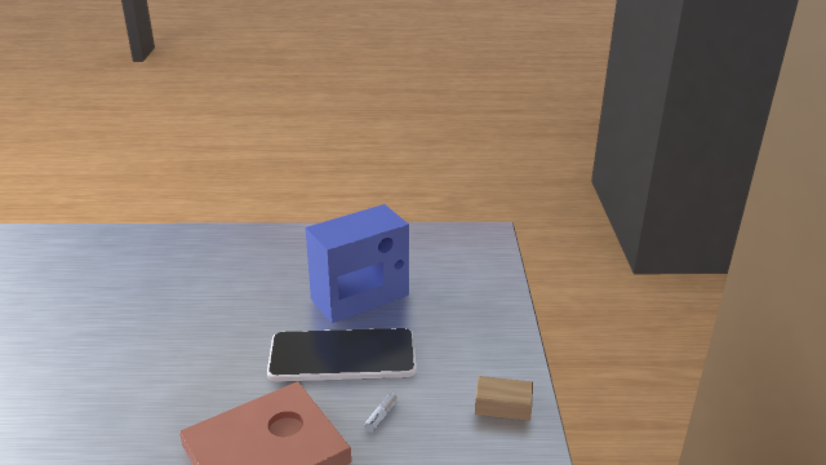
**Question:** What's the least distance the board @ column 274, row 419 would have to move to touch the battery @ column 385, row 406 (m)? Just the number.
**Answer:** 0.028

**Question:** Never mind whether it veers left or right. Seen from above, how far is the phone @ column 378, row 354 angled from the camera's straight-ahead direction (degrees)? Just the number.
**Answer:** 87

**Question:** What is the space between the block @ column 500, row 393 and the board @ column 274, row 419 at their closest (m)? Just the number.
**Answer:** 0.123

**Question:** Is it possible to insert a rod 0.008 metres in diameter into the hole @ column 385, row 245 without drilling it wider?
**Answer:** Yes.

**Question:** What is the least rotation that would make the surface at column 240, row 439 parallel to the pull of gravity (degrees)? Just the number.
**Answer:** 90

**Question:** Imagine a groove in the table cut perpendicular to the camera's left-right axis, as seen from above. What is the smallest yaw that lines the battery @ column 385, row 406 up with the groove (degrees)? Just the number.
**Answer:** 28

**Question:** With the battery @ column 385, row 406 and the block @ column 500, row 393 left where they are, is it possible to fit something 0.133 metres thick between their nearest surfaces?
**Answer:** No.

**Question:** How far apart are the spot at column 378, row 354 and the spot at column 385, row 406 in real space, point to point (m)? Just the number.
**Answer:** 0.075

